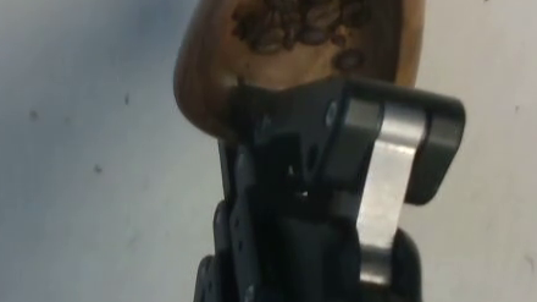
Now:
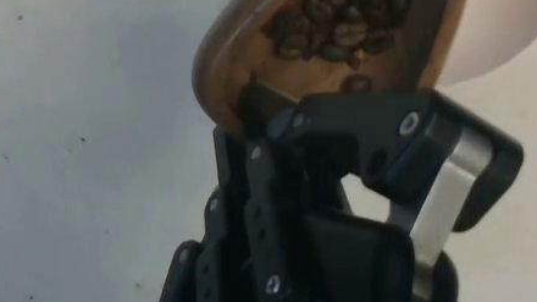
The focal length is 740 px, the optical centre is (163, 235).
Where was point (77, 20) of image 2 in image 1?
out of view
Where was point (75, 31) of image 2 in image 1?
out of view
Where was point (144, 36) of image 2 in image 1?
out of view
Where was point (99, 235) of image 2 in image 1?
out of view
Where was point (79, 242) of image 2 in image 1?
out of view
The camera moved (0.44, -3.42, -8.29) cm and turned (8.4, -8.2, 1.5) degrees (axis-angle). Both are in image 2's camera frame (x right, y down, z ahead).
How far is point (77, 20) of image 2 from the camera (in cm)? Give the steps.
In image 1: out of view, so can't triangulate
Depth by eye ≈ 38.9 cm
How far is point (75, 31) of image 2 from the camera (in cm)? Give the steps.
In image 1: out of view, so can't triangulate
Depth by eye ≈ 39.2 cm
